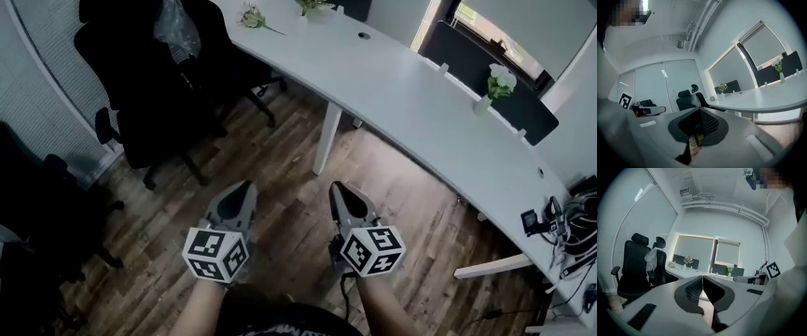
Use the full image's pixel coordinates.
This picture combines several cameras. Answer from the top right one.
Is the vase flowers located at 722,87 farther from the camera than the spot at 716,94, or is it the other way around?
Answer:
the spot at 716,94
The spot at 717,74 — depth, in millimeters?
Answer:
1523 millimeters
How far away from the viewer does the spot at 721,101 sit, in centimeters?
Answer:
73.8 centimeters
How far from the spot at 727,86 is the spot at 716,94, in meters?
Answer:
0.517 meters
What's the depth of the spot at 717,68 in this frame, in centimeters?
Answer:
145.0 centimeters
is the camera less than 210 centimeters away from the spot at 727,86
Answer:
yes
